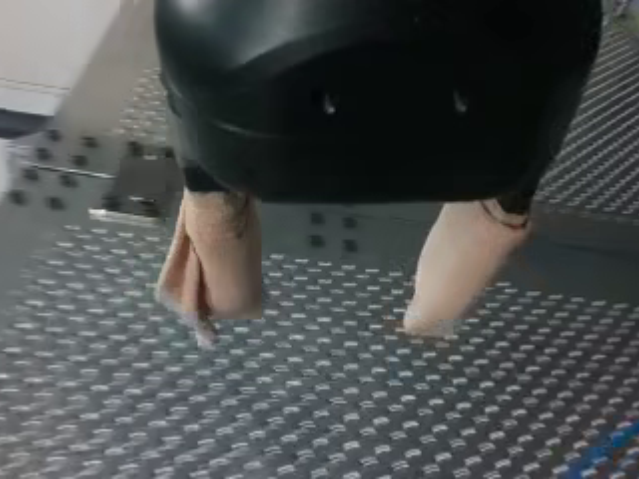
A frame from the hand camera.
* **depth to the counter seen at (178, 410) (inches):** 14.6
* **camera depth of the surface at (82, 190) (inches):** 19.8
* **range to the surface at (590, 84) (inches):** 33.6
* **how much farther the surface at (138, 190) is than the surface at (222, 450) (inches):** 6.0
